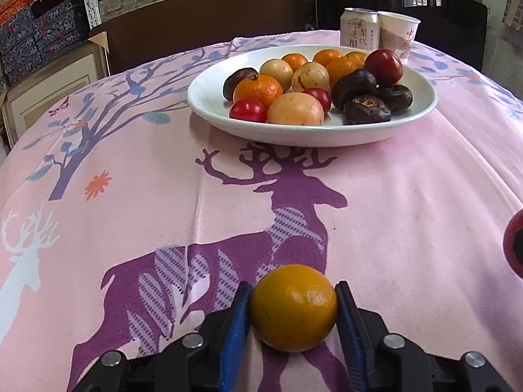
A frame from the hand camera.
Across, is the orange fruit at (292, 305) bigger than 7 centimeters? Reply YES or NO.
NO

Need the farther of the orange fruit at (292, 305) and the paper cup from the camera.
the paper cup

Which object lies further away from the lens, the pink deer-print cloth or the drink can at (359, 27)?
the drink can

